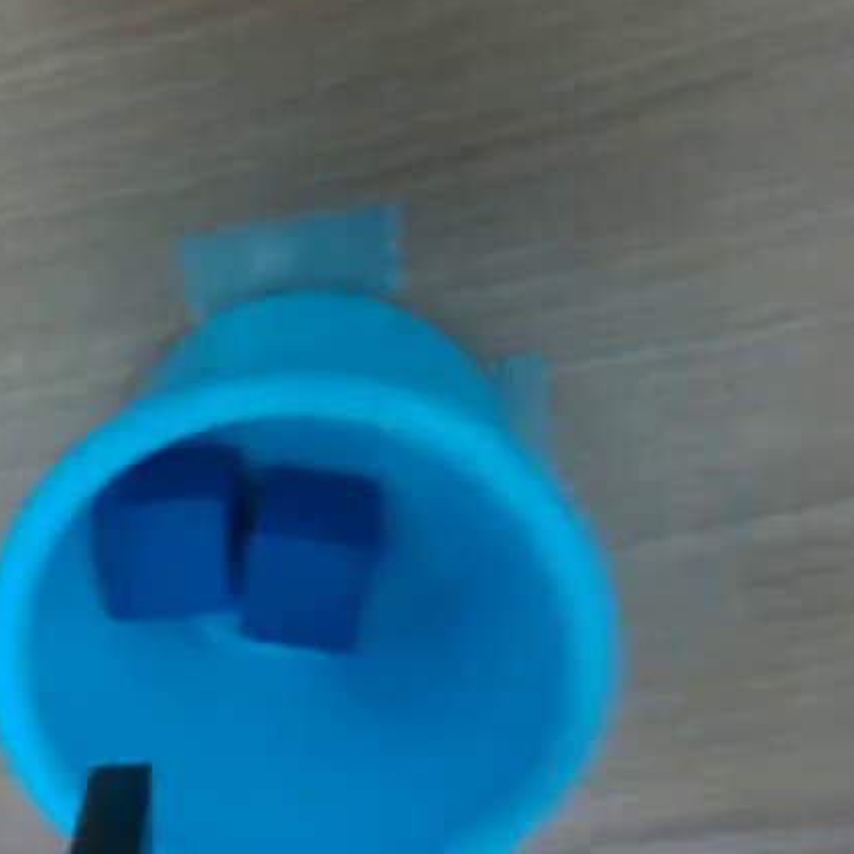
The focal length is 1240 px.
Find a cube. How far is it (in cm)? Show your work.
Position in the image: (319, 520)
Edges: (296, 646), (325, 472)
Size in pixels = √((325 − 296)² + (646 − 472)²) = 176 px
Physical size ≈ 3.5 cm
Depth = focal length × physical size / size in pixels = 1240 × 3.5 / 176 = 24.7 cm
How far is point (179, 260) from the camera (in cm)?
25.0
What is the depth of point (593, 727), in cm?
19.0
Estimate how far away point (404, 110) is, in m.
0.235
